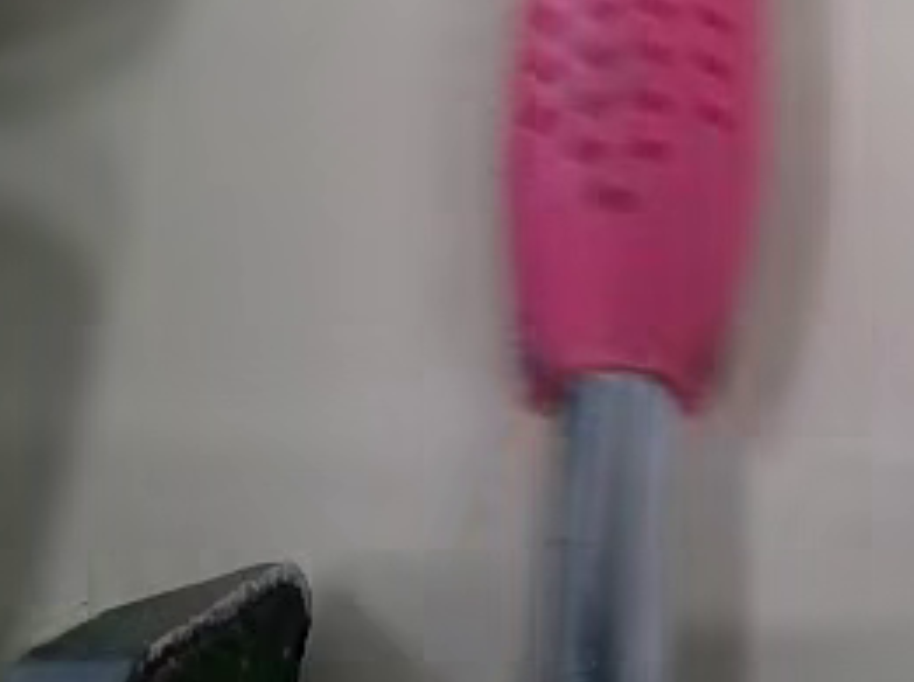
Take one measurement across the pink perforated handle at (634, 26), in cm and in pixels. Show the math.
Actual size ≈ 1.9 cm
Edges: (528, 23), (759, 31)
Size in the image = √((759 − 528)² + (31 − 23)²) = 231 px
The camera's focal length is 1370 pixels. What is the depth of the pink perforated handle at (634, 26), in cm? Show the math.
Depth = focal length × actual size ÷ size in the image = 1370 × 1.9 ÷ 231 = 11.3 cm
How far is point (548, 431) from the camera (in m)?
0.106
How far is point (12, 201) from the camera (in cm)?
10.8
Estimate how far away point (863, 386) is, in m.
0.107
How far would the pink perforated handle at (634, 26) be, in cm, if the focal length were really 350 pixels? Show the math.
Depth = focal length × actual size ÷ size in the image = 350 × 1.9 ÷ 231 = 2.9 cm
